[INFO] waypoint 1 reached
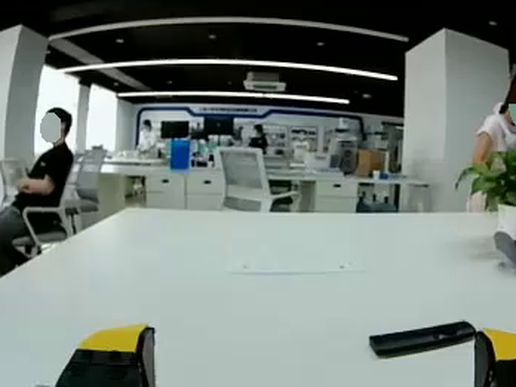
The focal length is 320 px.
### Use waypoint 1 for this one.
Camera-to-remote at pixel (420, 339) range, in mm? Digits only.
325

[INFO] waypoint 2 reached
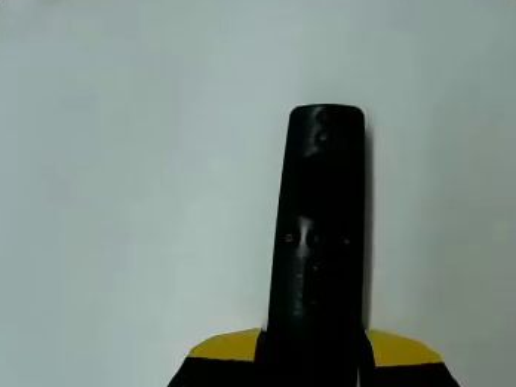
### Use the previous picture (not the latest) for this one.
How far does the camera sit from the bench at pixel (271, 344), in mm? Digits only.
361

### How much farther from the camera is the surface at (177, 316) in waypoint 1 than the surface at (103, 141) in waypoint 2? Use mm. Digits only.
235

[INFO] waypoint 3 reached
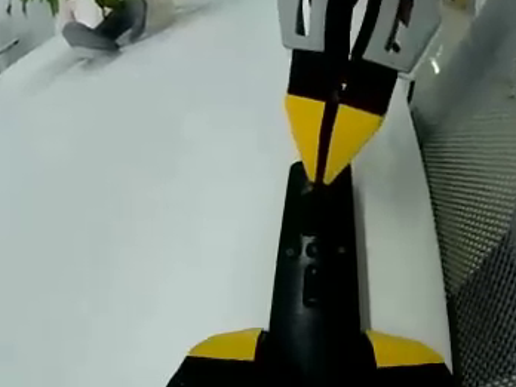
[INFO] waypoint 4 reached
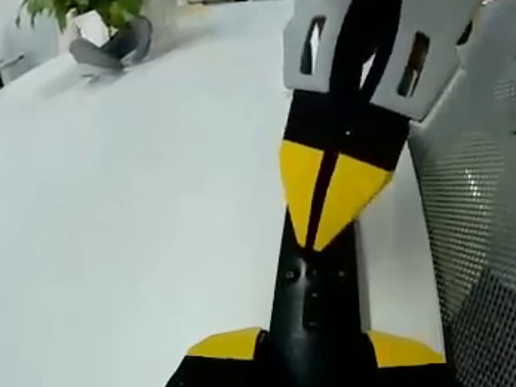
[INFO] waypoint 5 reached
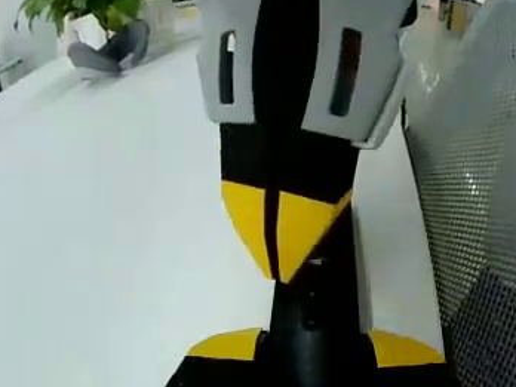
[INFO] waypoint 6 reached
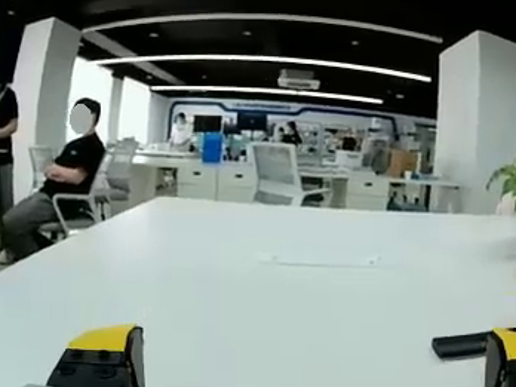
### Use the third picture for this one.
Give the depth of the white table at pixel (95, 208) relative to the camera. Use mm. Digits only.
203

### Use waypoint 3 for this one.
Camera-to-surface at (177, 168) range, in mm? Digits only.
220

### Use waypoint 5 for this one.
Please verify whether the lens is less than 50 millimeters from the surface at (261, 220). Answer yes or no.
No

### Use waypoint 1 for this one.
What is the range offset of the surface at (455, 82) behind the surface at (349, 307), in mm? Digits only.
2197

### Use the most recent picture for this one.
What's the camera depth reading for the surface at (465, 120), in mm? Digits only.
2757

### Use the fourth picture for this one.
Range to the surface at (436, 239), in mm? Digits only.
168

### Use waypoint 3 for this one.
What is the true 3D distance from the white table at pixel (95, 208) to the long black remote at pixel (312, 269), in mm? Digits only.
162

